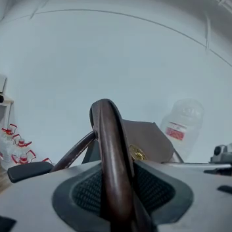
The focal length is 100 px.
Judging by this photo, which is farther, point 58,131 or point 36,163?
point 58,131

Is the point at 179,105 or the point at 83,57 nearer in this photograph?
the point at 179,105

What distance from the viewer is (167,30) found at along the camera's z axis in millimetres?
753

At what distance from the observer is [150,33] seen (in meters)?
0.771

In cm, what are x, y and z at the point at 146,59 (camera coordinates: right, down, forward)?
(27.2, -51.3, 78.9)

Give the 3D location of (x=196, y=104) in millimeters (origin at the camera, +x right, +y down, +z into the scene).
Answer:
(579, -74, 589)

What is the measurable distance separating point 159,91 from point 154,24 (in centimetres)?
75.4

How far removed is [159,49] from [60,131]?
1.234 metres

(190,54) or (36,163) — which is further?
(190,54)

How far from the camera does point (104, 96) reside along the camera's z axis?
83.2 centimetres

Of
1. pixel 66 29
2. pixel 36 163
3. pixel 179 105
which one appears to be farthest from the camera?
pixel 66 29

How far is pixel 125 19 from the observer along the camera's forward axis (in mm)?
784

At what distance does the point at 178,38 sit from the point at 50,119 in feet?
5.090

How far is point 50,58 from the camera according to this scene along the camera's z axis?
2.841 ft

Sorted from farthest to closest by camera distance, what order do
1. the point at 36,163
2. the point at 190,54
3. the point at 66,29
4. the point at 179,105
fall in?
1. the point at 66,29
2. the point at 190,54
3. the point at 179,105
4. the point at 36,163

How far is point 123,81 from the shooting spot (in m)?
0.815

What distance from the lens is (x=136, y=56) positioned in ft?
2.608

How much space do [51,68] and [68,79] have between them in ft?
0.864

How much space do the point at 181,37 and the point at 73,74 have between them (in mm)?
1183

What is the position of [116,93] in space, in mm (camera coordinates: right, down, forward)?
(5, -196, 824)

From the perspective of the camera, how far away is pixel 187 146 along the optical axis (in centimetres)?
60.5

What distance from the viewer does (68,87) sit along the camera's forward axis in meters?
0.856

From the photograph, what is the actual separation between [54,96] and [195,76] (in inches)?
55.19
